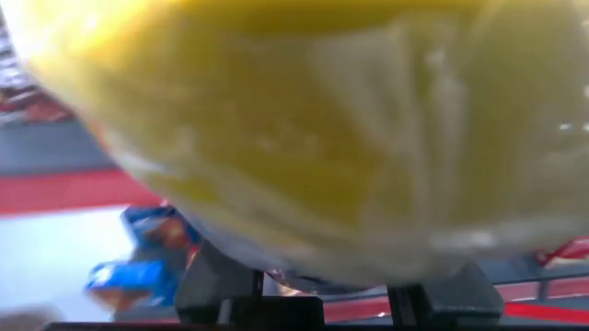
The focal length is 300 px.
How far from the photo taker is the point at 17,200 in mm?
324

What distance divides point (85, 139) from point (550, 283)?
0.823m

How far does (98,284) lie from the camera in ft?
1.681

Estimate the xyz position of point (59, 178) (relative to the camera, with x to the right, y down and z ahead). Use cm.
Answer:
(-24.9, 1.0, 31.6)

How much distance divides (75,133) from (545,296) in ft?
2.809

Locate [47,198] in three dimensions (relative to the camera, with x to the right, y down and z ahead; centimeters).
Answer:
(-26.6, 3.1, 32.1)

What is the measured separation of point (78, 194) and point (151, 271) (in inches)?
9.95

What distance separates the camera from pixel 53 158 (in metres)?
0.319

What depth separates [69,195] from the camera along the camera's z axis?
32.0cm

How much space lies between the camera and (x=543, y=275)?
1.924 feet

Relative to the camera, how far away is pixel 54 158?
0.319 m

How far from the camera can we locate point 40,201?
0.322 m

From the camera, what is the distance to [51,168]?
1.023 ft

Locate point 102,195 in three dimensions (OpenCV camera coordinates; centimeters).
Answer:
(-20.6, 2.8, 32.2)

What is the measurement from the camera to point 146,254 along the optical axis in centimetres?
63.2
